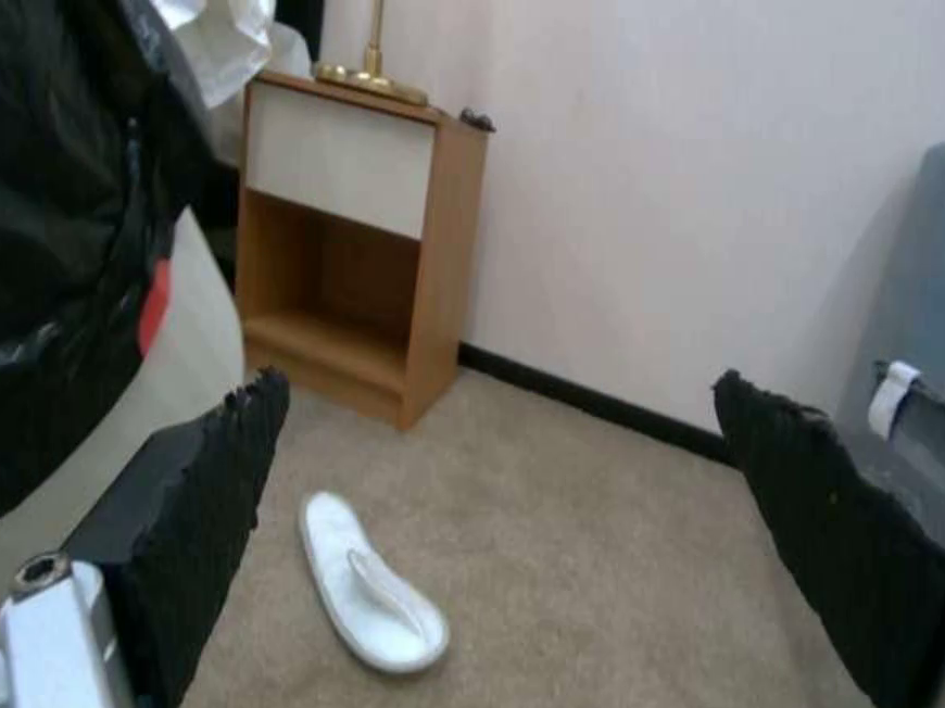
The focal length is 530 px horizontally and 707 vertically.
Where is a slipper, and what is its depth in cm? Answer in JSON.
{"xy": [387, 622], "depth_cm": 58.0}
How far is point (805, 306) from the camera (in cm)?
108.9
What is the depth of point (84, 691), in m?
0.058
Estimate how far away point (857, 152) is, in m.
1.016
